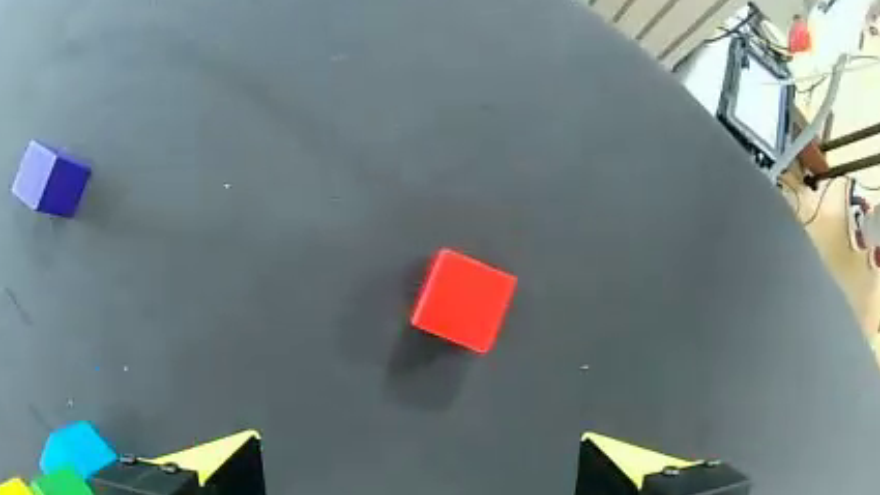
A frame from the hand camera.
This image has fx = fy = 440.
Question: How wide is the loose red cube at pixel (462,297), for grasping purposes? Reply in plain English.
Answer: Something like 3.2 centimeters.

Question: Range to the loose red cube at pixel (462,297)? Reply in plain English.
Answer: About 15.7 centimeters from the camera.

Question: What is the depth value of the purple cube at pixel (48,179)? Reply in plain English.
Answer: Roughly 15.3 centimeters from the viewpoint.

